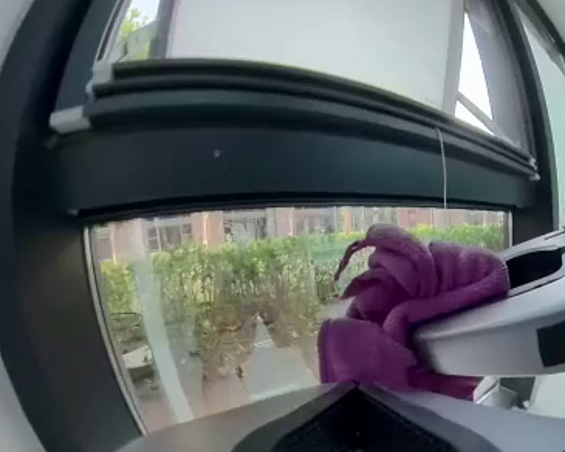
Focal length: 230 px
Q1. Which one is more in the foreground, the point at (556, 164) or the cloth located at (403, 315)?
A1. the cloth located at (403, 315)

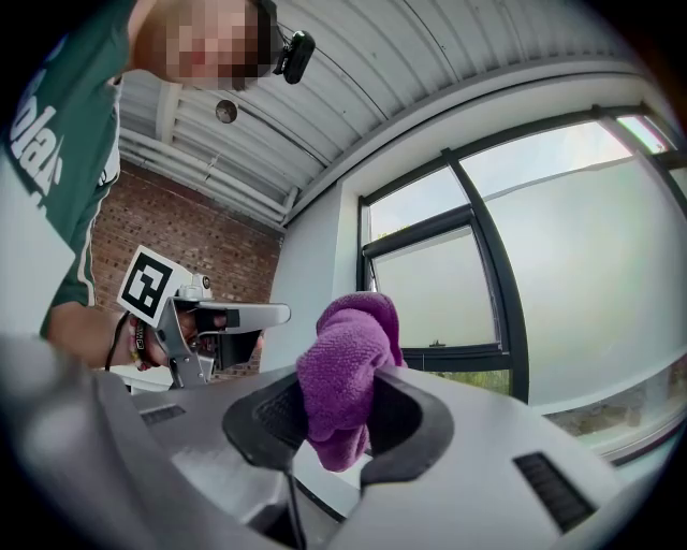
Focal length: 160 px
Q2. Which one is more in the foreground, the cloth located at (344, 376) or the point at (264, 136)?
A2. the cloth located at (344, 376)

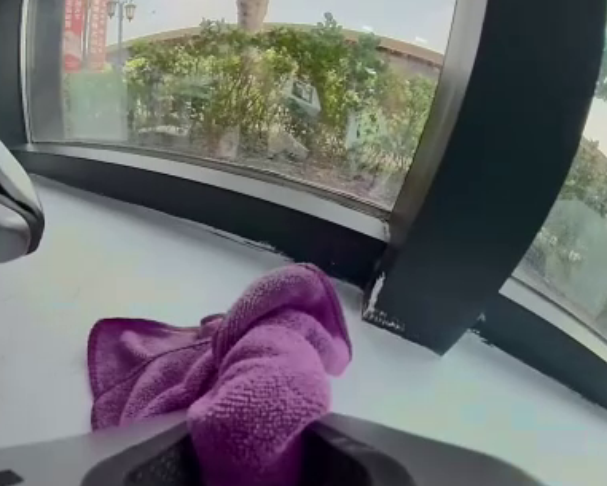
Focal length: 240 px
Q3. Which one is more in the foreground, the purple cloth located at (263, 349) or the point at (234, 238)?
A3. the purple cloth located at (263, 349)

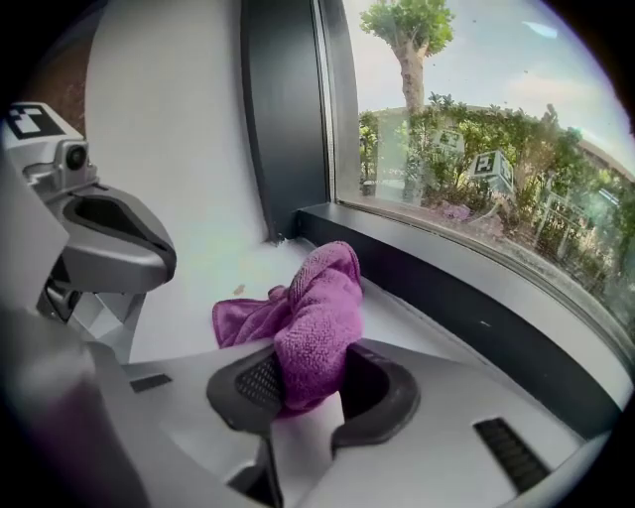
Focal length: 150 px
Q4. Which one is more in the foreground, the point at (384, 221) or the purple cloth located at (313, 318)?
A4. the purple cloth located at (313, 318)

